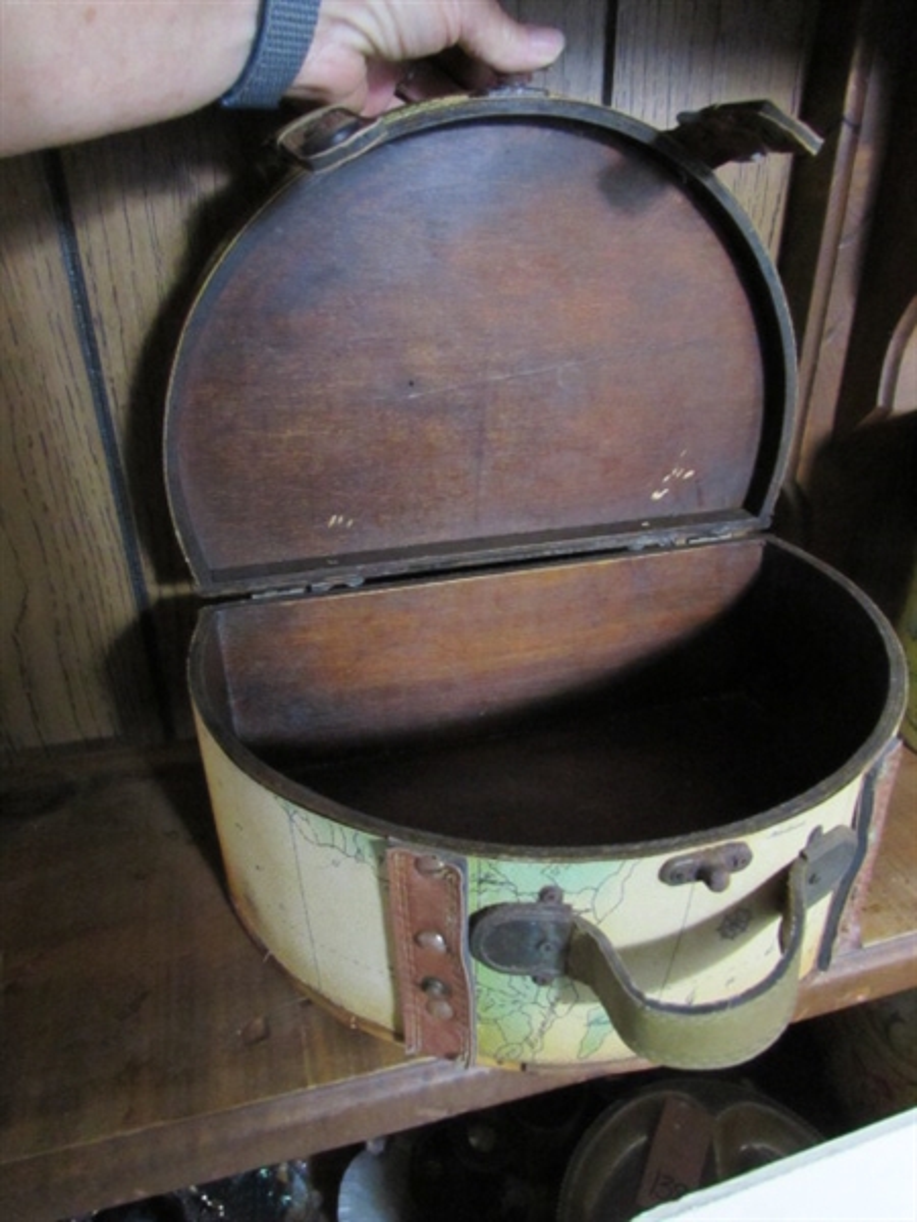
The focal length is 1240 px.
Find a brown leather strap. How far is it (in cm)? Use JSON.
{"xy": [430, 954], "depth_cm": 42.8}
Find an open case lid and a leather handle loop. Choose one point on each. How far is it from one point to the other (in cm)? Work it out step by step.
Open case lid: pixel (477, 353), depth ≈ 53.7 cm
Leather handle loop: pixel (699, 1021), depth ≈ 39.2 cm
Gap across the image ≈ 25.0 cm
Depth gap = 53.7 - 39.2 = 14.5 cm
Total distance = √(gap across the image² + depth gap²) = √(25.0² + 14.5²) = 28.9 cm
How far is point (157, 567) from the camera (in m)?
0.587
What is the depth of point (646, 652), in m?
0.630
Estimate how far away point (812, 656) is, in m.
0.582
